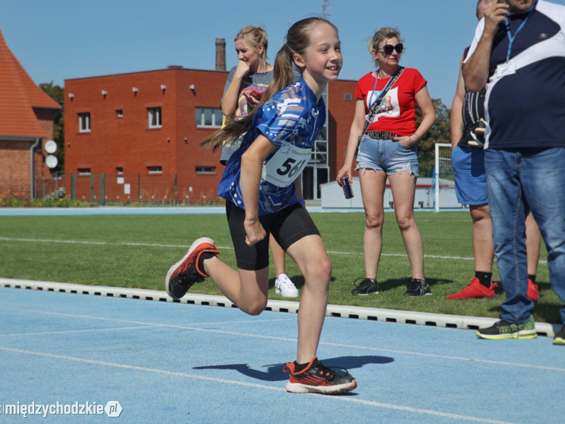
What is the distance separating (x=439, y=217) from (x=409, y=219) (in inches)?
813

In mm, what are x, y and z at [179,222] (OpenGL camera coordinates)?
(-3075, -326, -26223)

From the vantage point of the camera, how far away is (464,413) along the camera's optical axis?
4117 mm

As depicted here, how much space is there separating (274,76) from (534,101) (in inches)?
77.7

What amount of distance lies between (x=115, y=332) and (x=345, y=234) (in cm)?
1257

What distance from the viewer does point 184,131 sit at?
59.9 meters

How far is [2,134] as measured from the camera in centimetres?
5365

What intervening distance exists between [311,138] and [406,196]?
357 centimetres

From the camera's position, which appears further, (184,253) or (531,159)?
(184,253)

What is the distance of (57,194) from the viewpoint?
59.2 m

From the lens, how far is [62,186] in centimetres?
6156

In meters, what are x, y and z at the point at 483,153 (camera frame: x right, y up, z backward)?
(1.73, 0.50, -7.54)

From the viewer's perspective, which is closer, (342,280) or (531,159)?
(531,159)

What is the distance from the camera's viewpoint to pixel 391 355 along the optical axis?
5643 millimetres

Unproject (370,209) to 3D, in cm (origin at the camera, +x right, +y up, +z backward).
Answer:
(84, 3, -840)

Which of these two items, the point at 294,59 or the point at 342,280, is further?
the point at 342,280

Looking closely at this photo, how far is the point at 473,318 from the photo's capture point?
676 centimetres

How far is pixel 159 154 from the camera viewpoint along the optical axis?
60.4m

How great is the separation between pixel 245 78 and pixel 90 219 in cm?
2305

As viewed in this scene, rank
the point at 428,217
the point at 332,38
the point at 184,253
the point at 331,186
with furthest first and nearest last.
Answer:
the point at 331,186 > the point at 428,217 > the point at 184,253 > the point at 332,38

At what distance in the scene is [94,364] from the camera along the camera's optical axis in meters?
5.42

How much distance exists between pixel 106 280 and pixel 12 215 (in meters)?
26.8

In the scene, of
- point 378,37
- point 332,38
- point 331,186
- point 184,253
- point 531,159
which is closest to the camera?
point 332,38
